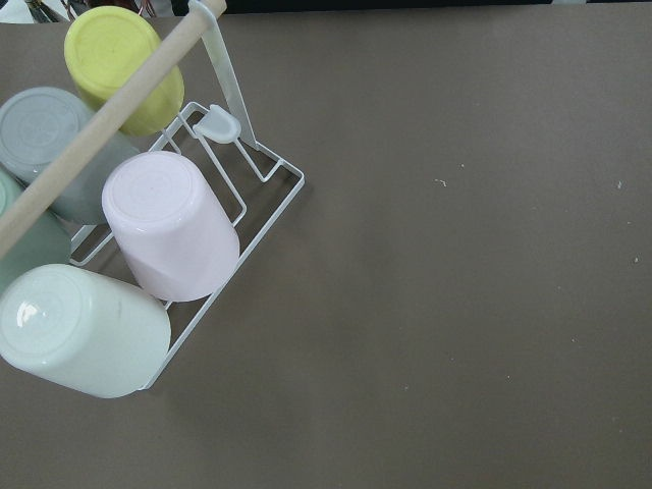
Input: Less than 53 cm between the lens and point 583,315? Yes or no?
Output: Yes
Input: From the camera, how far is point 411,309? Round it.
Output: 41 cm
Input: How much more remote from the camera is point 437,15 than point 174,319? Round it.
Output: 8 cm
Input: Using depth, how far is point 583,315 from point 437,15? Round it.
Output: 32 cm
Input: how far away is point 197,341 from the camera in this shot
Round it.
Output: 40 cm
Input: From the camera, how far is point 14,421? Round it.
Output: 38 cm
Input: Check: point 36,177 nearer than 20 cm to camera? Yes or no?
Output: No
